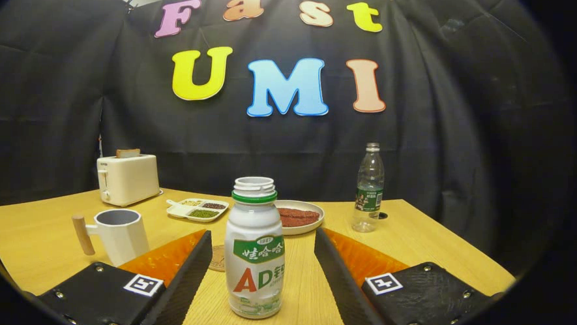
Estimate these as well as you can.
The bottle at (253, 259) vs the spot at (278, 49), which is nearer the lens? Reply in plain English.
Comparing how far the bottle at (253, 259) and the spot at (278, 49) are from the camera, the nearer is the bottle at (253, 259).
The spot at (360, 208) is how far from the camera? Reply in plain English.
In camera coordinates, the spot at (360, 208) has a depth of 458 millimetres.
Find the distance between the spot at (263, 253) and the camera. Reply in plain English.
In camera coordinates, the spot at (263, 253) has a depth of 163 millimetres.
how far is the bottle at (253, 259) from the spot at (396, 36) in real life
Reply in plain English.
The Euclidean distance from the spot at (396, 36) to the bottle at (253, 259) measures 1189 millimetres.
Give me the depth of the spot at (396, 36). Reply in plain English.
Seen from the camera, the spot at (396, 36) lies at a depth of 802 millimetres.
